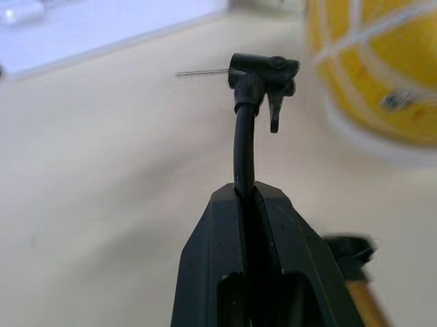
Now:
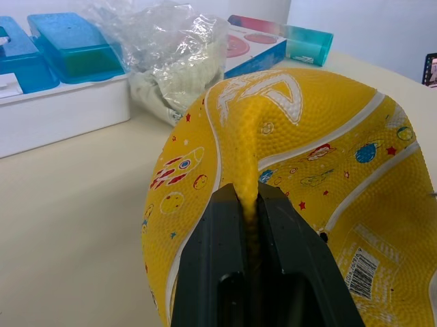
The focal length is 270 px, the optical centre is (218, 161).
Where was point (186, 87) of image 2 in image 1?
out of view
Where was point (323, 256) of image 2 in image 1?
on the gripper
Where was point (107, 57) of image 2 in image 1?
out of view
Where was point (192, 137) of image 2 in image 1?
out of view
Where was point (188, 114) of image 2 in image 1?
out of view
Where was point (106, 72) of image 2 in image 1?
out of view
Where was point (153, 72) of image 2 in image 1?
out of view
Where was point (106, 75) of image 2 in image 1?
out of view
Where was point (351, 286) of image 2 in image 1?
out of view
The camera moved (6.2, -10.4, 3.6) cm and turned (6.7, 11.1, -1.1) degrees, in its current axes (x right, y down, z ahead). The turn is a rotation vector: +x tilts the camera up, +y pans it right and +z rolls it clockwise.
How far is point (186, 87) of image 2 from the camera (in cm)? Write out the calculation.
Match in image 1: out of view, so can't triangulate
Depth by eye ≈ 31.8 cm
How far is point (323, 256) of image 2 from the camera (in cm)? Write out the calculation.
Match in image 1: it moves with the camera, so can't triangulate
Depth by eye ≈ 6.2 cm
